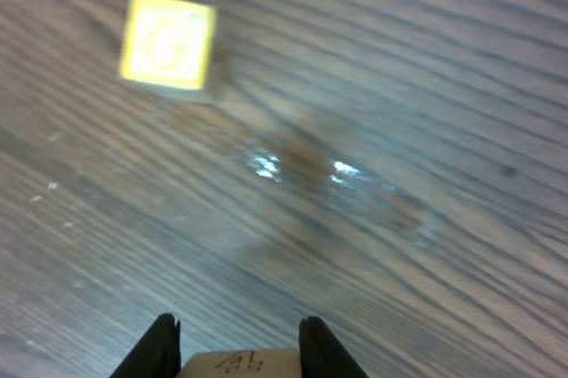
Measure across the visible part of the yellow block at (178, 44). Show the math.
Real span: about 3.2 cm
Opposite edges: (125, 35), (210, 50)
Apparent span = sqrt((210 - 125)^2 + (50 - 35)^2) = 86 px
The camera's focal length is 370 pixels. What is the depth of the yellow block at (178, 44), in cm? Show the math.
Distance from the camera = focal length * real span / apparent span = 370 * 3.2 / 86 = 13.8 cm
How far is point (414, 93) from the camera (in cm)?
15.0
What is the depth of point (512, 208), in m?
0.149
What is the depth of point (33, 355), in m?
0.182
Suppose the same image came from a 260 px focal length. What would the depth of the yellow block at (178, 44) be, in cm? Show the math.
Distance from the camera = focal length * real span / apparent span = 260 * 3.2 / 86 = 9.7 cm
